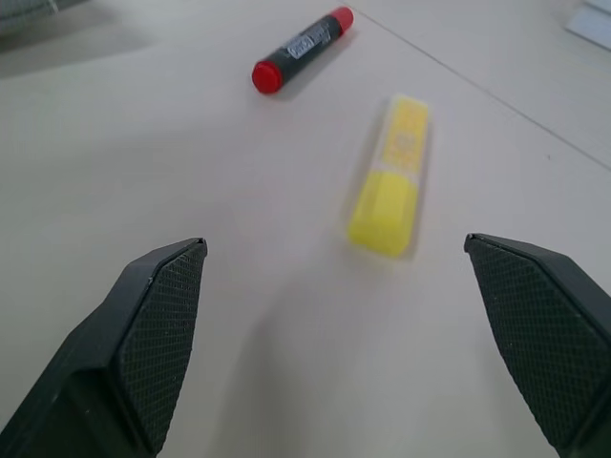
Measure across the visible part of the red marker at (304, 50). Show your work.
Real size ≈ 1.6 cm
Endpoints: (294, 37), (312, 59)
Apparent size = √((312 - 294)² + (59 - 37)²) = 28 px
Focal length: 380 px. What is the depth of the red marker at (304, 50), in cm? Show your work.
Distance = focal length · real size / apparent size = 380 · 1.6 / 28 = 21.7 cm
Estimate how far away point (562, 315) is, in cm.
6.5
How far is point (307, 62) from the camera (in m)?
0.220
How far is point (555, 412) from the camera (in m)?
0.067
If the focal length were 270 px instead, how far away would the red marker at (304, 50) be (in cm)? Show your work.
Distance = focal length · real size / apparent size = 270 · 1.6 / 28 = 15.4 cm
